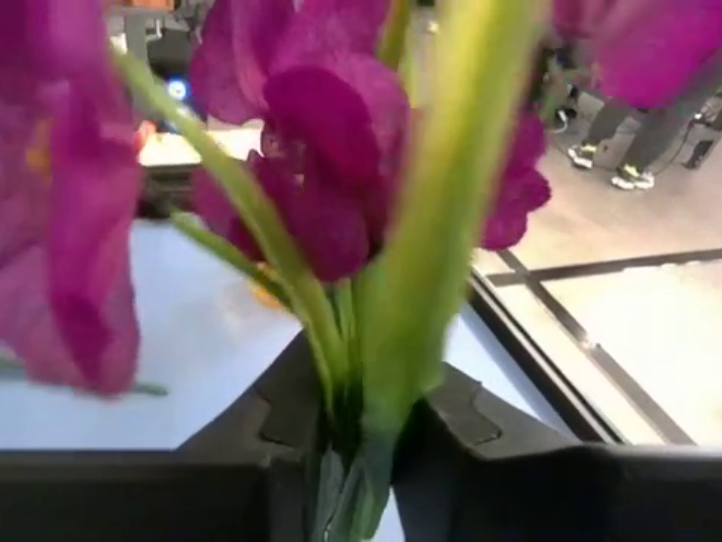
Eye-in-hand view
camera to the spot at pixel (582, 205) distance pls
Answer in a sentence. The spot at pixel (582, 205) lies at roughly 2.55 metres from the camera.
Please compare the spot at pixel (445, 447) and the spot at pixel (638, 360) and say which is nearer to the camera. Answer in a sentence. Comparing the spot at pixel (445, 447) with the spot at pixel (638, 360), the nearer to the camera is the spot at pixel (445, 447).
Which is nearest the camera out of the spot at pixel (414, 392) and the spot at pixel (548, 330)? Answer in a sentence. Of the spot at pixel (414, 392) and the spot at pixel (548, 330), the one in front from the camera's view is the spot at pixel (414, 392).
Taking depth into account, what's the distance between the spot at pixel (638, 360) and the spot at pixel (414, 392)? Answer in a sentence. The straight-line distance between the spot at pixel (638, 360) and the spot at pixel (414, 392) is 1.92 metres.
